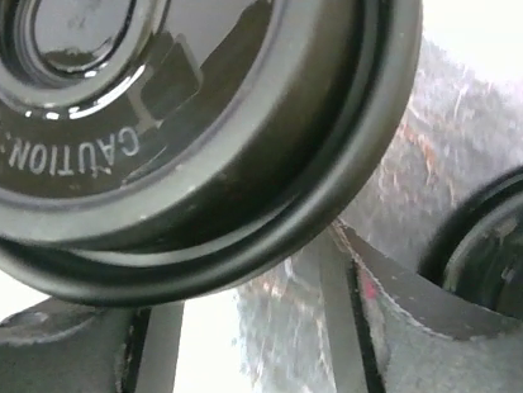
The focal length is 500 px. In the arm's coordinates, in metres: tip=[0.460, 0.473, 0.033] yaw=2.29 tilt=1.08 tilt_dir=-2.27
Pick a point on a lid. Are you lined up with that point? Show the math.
Lid: pixel (136, 41)
Where the gripper would land, going straight down: (253, 225)
Offset right in the picture ~ 0.009 m (measured parallel to the ground, though from here the point appears left of the landing spot)
Offset up in the picture ~ 0.018 m
Picture right, in the arm's axes = (cos(yaw), sin(yaw)) = (cos(2.29), sin(2.29)) = (-0.659, 0.752)
Picture up, in the arm's axes = (-sin(yaw), cos(yaw)) = (-0.752, -0.659)
Move = offset right * picture right + offset up * picture up = 0.009 * (-0.659, 0.752) + 0.018 * (-0.752, -0.659) = (-0.019, -0.005) m
Target = tip + move = (0.460, 0.473) + (-0.019, -0.005) = (0.441, 0.468) m
Distance to move = sqrt((-0.019)**2 + (-0.005)**2) = 0.01965 m
Lined up (within 0.02 m)? 0.01965 < 0.02, so yes
